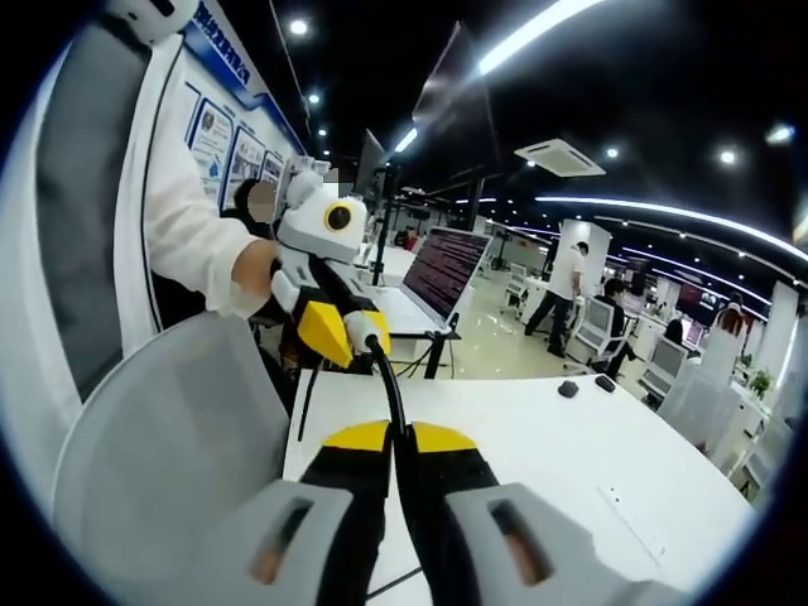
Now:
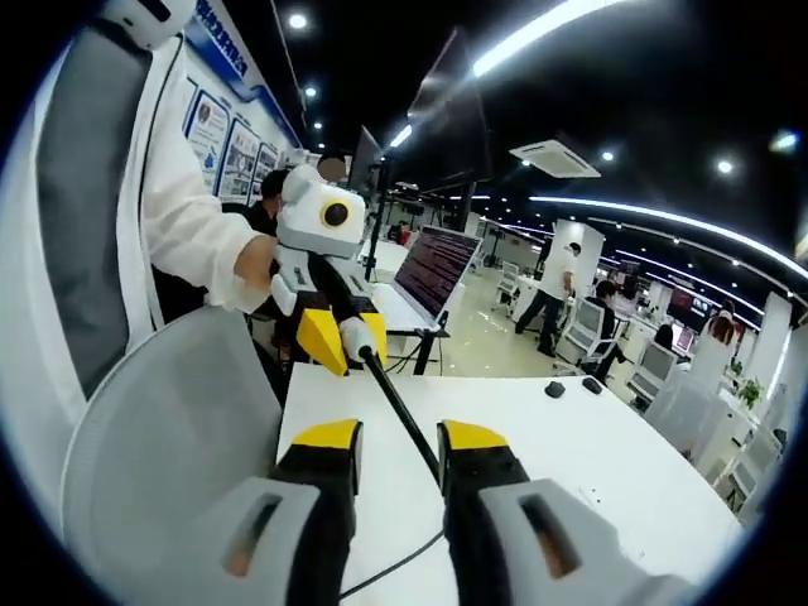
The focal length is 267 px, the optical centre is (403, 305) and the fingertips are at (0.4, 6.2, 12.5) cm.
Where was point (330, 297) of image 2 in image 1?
[332, 295]
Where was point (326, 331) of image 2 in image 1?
[330, 322]
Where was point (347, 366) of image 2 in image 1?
[353, 356]
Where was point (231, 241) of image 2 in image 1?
[228, 247]
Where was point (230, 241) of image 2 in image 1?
[227, 247]
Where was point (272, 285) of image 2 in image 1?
[273, 283]
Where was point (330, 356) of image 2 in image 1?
[335, 346]
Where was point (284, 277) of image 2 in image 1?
[287, 272]
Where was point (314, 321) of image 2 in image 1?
[318, 312]
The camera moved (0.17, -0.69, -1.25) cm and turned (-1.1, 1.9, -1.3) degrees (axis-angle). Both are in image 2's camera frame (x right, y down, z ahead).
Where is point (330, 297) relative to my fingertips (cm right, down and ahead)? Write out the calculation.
In image 1: (332, 295)
Lens distortion: small
Corrected for the turn = (332, 295) rotated by (1.1, -1.9, 1.3) degrees = (323, 288)
Shift in y = 288 - 297 = -9 px, too small to triangulate
Depth ~ 22.4 cm
Right of the camera ~ -6.4 cm
Down from the camera ~ -0.7 cm
Offset = (right, down, depth) - fingertips = (-6.4, -0.7, 22.4) - (0.4, 6.2, 12.5) = (-6.8, -6.9, 9.9) cm
If I closed now, would that point be between the fingertips? no
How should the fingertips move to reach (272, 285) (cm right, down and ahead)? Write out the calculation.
In image 1: (273, 283)
Lens distortion: small
Corrected for the turn = (273, 283) rotated by (1.1, -1.9, 1.3) degrees = (262, 274)
Shift in y = 274 - 285 = -11 px
Pixels from centre = 274 - 305 = -31 px
Depth = (focal length * move down - pixels from centre * move ahead) / shift = (267 * (-0.69) - (-31) * (-1.25)) / (-11) = (-184.23 - 38.75) / (-11) = -222.98 / (-11) = 20.3 cm
Right of the camera ~ -11.0 cm
Down from the camera ~ -1.6 cm
Offset = (right, down, depth) - fingertips = (-11.0, -1.6, 20.3) - (0.4, 6.2, 12.5) = (-11.4, -7.8, 7.8) cm
If I closed now, would that point be between the fingertips? no
